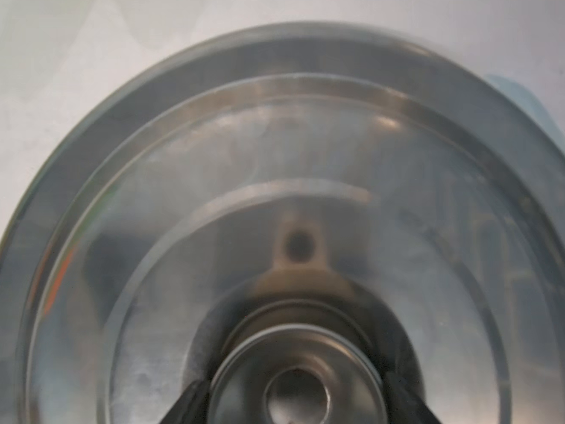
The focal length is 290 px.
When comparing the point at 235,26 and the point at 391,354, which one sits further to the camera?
the point at 235,26

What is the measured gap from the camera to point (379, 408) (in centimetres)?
8.5

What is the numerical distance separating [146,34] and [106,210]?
74 millimetres

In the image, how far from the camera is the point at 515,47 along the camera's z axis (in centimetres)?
12.1

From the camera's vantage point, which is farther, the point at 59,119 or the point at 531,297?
the point at 59,119

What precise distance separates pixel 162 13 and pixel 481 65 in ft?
0.457

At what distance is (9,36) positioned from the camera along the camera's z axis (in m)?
0.137

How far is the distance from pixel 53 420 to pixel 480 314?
17.1cm

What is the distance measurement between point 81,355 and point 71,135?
0.086 metres

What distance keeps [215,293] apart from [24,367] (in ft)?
0.283

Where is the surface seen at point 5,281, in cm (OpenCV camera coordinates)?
(-11.6, 2.8, 12.3)

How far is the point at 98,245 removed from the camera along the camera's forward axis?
0.390ft

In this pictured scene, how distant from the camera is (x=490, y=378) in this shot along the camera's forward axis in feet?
0.335

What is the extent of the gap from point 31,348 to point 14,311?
17 mm

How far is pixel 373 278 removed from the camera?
0.346 feet

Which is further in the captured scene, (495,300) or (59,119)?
(59,119)

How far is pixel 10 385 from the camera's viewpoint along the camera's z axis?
117 mm

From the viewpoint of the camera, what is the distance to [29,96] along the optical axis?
0.133 m

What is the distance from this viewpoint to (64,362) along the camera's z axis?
11.5 cm

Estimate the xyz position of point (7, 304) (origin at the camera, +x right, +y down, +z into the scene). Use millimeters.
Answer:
(-116, 36, 122)

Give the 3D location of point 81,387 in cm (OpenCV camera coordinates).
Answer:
(-7.9, 6.4, 11.2)
